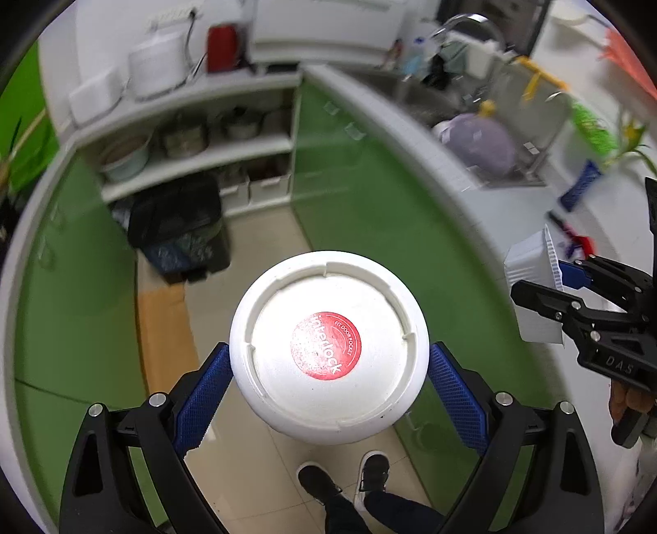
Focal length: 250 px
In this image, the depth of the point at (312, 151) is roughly 85.5 centimetres.
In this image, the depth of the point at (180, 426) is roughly 6.0 centimetres.
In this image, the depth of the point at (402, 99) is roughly 84.8 centimetres.
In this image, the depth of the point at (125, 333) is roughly 77.3 centimetres.
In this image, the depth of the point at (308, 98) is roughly 72.4 centimetres.
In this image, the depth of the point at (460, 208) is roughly 34.5 centimetres.
